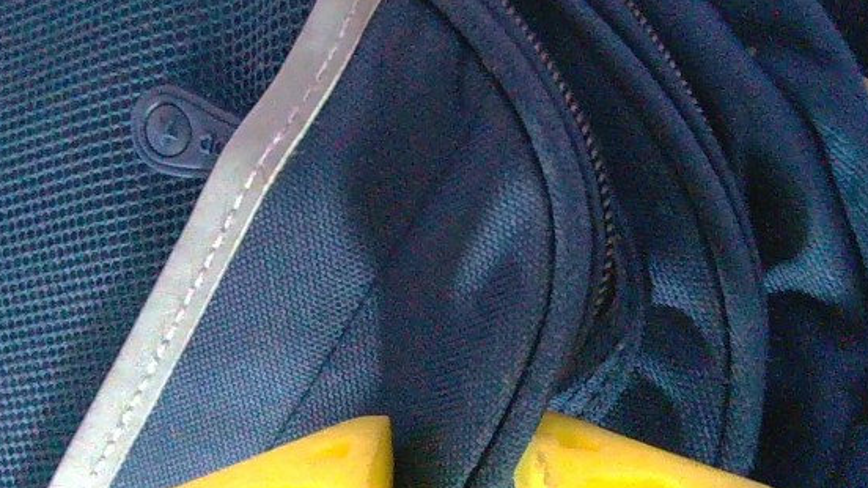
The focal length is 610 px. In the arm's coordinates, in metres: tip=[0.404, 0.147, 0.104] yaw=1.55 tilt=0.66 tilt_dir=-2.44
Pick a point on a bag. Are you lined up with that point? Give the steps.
Bag: at (452, 129)
Going straight down, the gripper lands at: (451, 441)
Error right in the image ≈ -0.002 m
Error up in the image ≈ 0.049 m
Image right, in the arm's axes = (cos(yaw), sin(yaw)) = (cos(1.55), sin(1.55)) = (0.021, 1.000)
Image up, in the arm's axes = (-sin(yaw), cos(yaw)) = (-1.000, 0.021)
Move = error right × image right + error up × image up = -0.002 × (0.021, 1.000) + 0.049 × (-1.000, 0.021) = (-0.049, -0.001) m
New position = tip + move = (0.404, 0.147) + (-0.049, -0.001) = (0.355, 0.146) m
Distance to move = √((-0.049)² + (-0.001)²) = 0.049 m
Lined up (within 0.02 m)? 0.049 ≥ 0.02, so no
